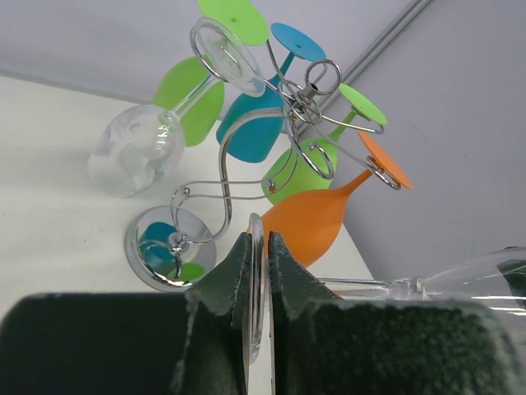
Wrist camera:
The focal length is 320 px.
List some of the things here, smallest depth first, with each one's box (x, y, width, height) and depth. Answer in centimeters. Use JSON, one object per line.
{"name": "green wine glass", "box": [198, 0, 72, 46], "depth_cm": 31.6}
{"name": "orange wine glass", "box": [262, 132, 150, 135], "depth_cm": 33.4}
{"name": "green wine glass", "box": [152, 57, 72, 89], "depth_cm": 35.6}
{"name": "green wine glass", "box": [261, 84, 126, 121], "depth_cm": 39.2}
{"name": "blue wine glass", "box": [216, 23, 109, 140], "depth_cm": 43.4}

